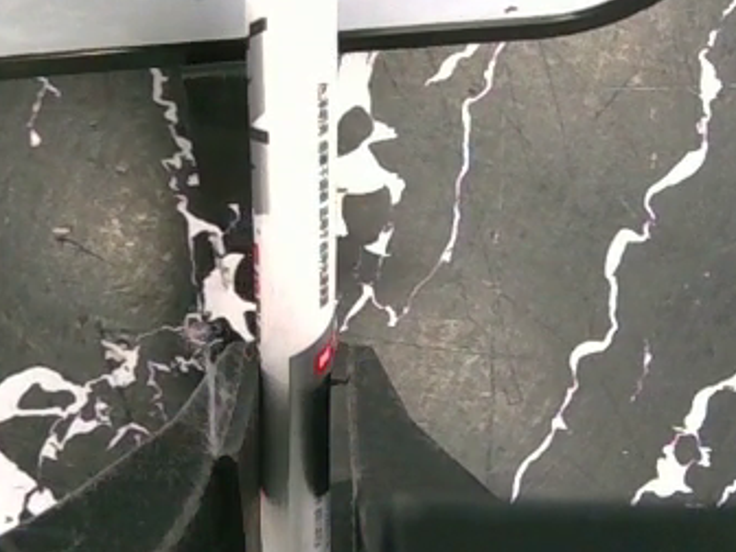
Is the spot at pixel (399, 62) in excess of 8 centimeters from the lens? Write 1 for yes and 0 for no. 1
closer one? the spot at pixel (713, 469) / the spot at pixel (40, 60) spot at pixel (40, 60)
How long would a straight line from the spot at pixel (388, 478) to the spot at pixel (713, 469) be (cm)? Leave out the unit. 13.9
Report the depth value at the spot at pixel (189, 292). Give it in cm. Leave out the unit. 18.4
depth of the spot at pixel (719, 296)
Give it in cm. Leave out the unit. 19.5
Camera distance of the spot at pixel (71, 108) (cm)? Leave out the unit. 17.1
Let me know the depth of the spot at pixel (388, 478). Give it in cm. Leave out the unit. 9.1
Can you measure the spot at pixel (40, 60) to the spot at pixel (719, 296) (cm)? Leave out the unit. 13.8
